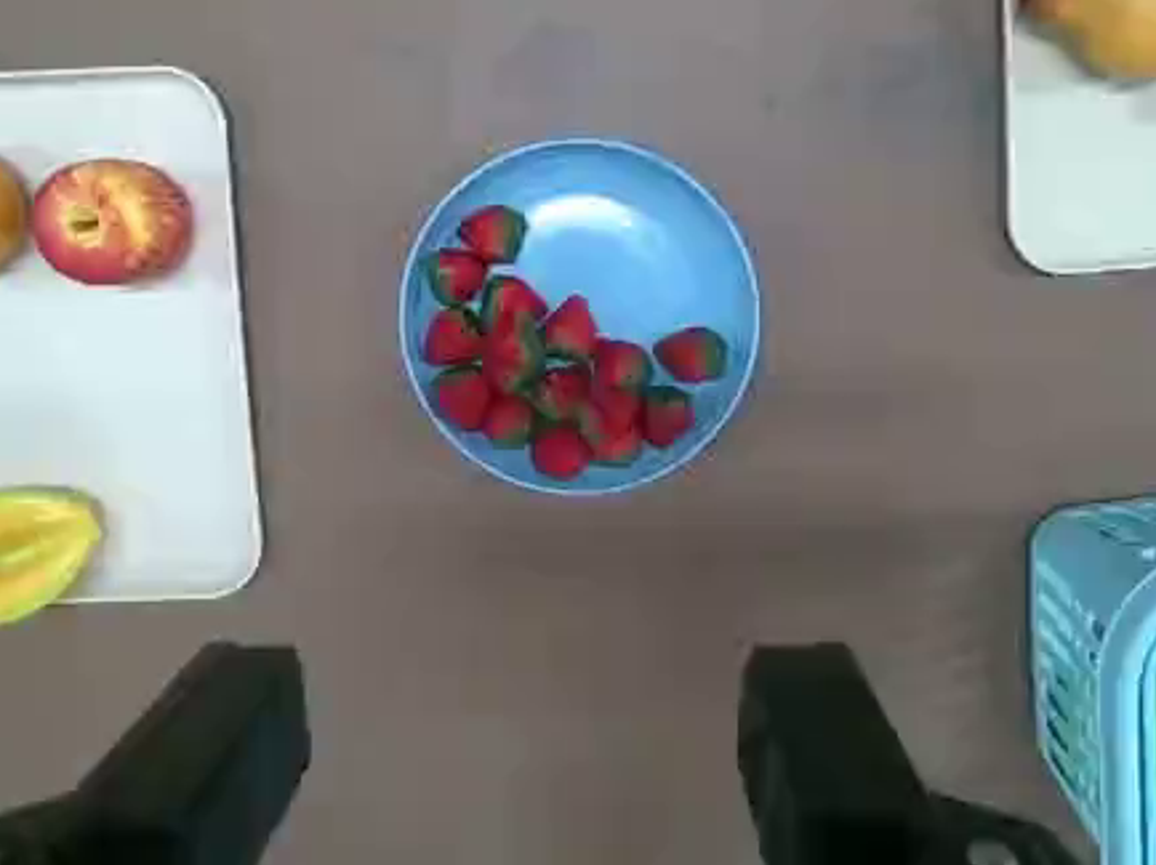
To push the apple toward the dark red strawberry at (691, 352), should I put my hand on the right or left side of the apple, as seen from the camera?
left

Suppose the apple and the dark red strawberry at (691, 352) swapped spots. In the image, which side of the apple would the dark red strawberry at (691, 352) then be on: right or left?
left

With pixel columns counted from the left edge, is the centre column minus the white tray at (30, 373)'s column positive or negative?
positive

Compared with the blue plate at (627, 232), is the apple the object that calls for a narrower grip from the robot hand?
yes

Which would be easier to squeeze onto a nearly full shelf, the apple or the blue plate at (627, 232)?
the apple

Suppose a robot must pull the white tray at (30, 373), not push it, so it lines up with the image centre. Which side of the white tray at (30, 373) should the gripper hold, right or left?
right

